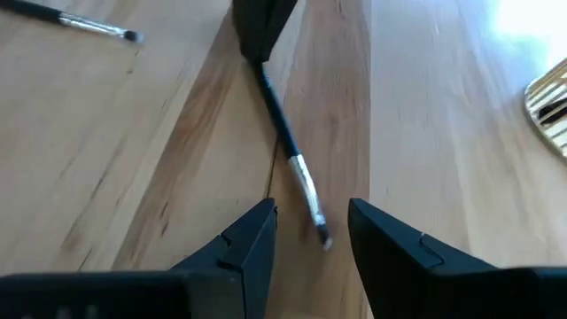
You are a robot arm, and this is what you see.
Which side of the gripper, right or left, faces toward the makeup brush located at (91, 26) in the camera image? Left.
Imagine a barrier running down the left edge of the frame. Which would be nearer to it sideways, the silver ferrule located at (296, 160) or the makeup brush located at (91, 26)? The makeup brush.
